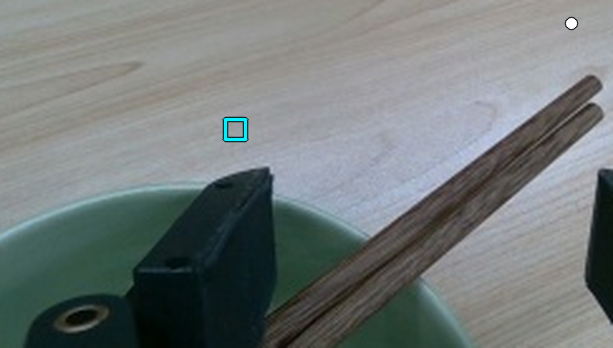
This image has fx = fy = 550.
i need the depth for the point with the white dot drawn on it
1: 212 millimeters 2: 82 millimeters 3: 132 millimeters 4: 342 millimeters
1
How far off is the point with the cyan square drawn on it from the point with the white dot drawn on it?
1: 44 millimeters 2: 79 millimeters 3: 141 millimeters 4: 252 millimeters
3
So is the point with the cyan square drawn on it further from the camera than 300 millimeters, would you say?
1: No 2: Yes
1
